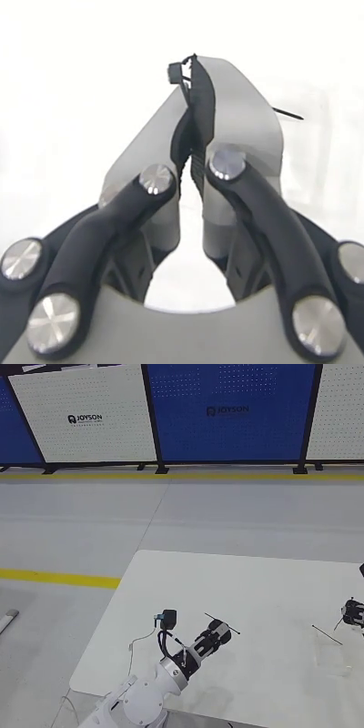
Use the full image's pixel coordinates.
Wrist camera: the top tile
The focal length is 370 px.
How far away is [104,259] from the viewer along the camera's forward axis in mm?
77

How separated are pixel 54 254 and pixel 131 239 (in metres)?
0.02

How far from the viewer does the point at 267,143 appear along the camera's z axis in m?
0.09

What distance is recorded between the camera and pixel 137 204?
83mm

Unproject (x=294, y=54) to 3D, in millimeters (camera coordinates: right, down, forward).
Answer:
(84, -92, 232)

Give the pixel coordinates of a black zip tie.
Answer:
(175,75)

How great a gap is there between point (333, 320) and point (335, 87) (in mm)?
201

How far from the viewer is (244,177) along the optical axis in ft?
0.27

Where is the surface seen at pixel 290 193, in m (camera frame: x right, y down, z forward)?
(0.081, 0.005, 0.258)

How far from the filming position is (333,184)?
9.63 inches

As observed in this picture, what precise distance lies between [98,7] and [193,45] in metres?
0.10

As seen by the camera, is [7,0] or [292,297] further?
[7,0]

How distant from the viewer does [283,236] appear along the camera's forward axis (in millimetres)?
74

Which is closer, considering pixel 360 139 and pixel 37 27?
pixel 360 139

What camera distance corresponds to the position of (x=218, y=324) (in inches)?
2.72

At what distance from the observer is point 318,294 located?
67mm

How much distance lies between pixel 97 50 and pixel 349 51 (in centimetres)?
21.2

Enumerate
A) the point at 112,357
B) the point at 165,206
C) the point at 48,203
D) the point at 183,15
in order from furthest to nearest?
the point at 48,203, the point at 183,15, the point at 165,206, the point at 112,357
